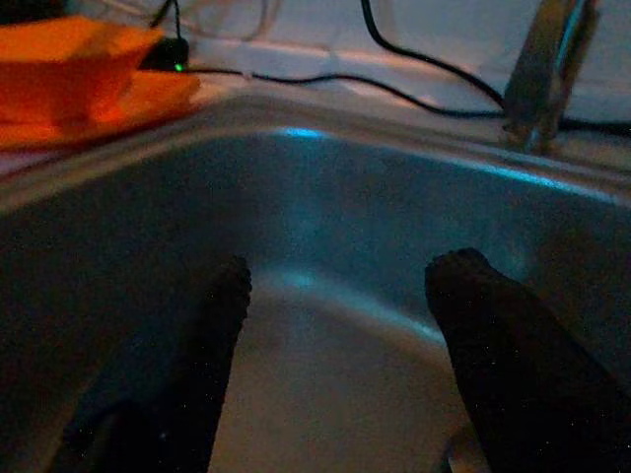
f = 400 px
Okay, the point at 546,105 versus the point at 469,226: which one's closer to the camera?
point at 546,105
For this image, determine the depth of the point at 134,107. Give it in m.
0.352
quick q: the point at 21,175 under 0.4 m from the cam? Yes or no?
Yes.
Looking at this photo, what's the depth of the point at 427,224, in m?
0.322
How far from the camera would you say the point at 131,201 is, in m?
0.296
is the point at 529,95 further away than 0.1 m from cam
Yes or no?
Yes.
